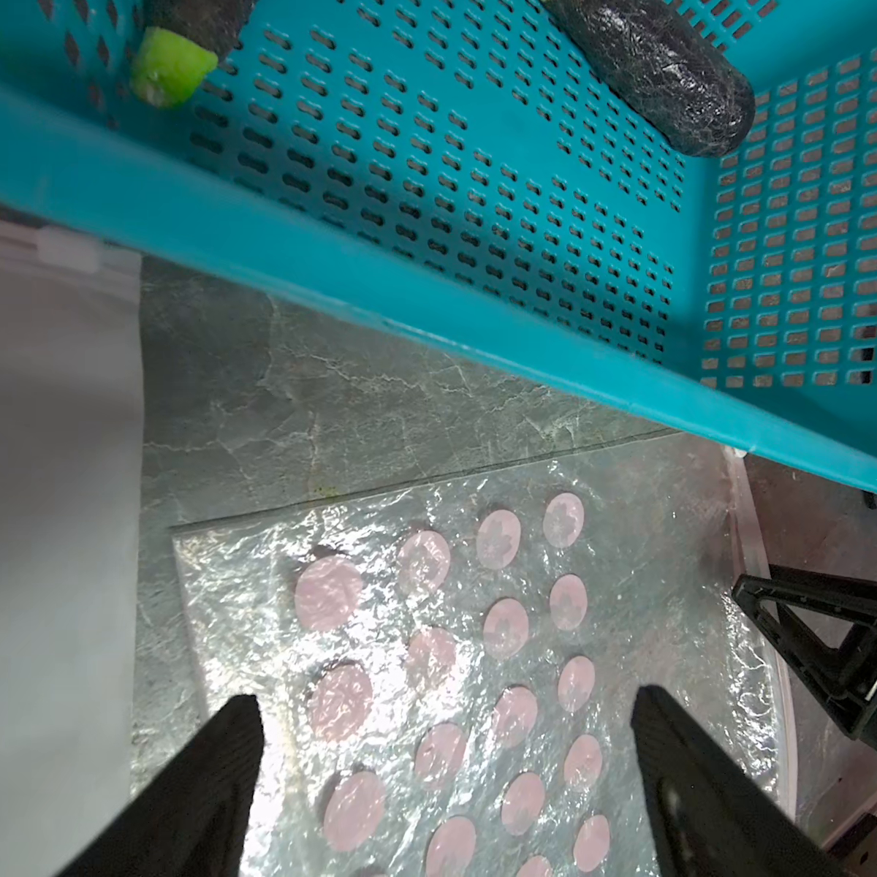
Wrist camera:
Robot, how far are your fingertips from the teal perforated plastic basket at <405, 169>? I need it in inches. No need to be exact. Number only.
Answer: 7
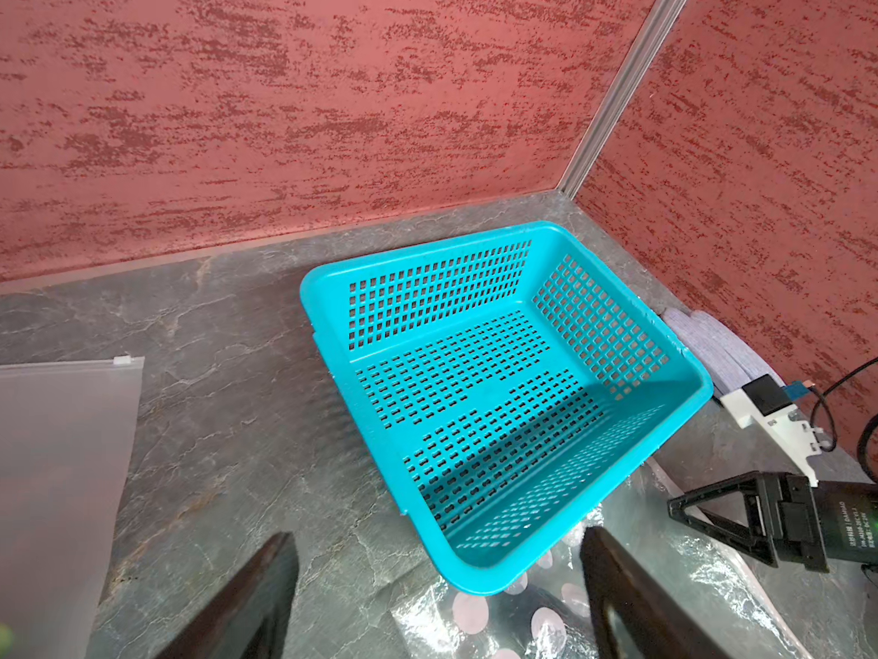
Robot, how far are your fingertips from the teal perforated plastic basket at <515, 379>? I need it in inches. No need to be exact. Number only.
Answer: 14
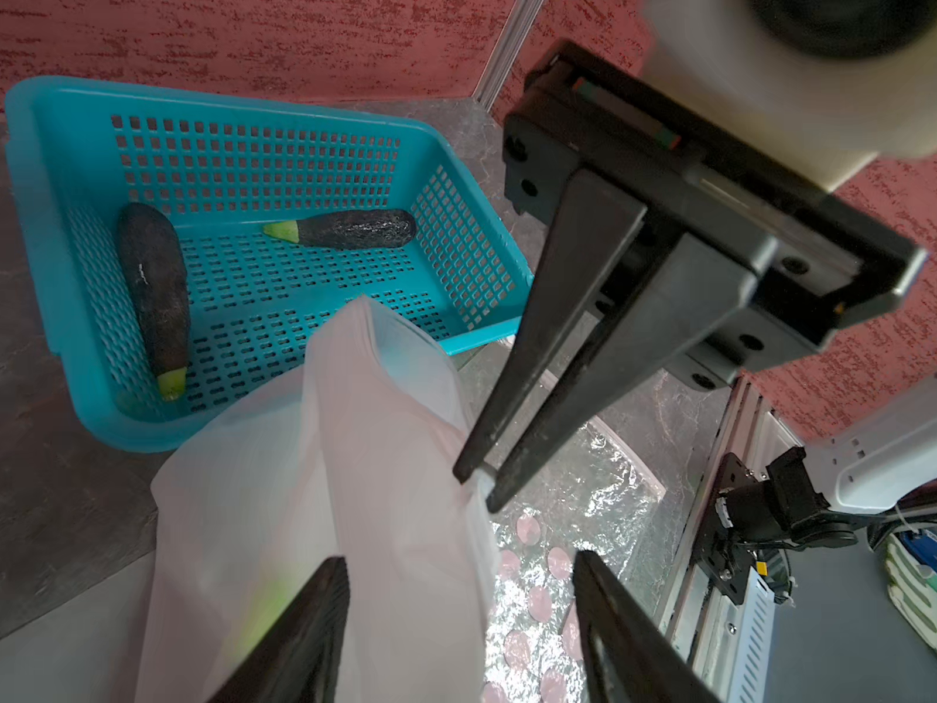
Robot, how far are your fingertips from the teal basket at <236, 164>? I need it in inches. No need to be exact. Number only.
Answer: 15
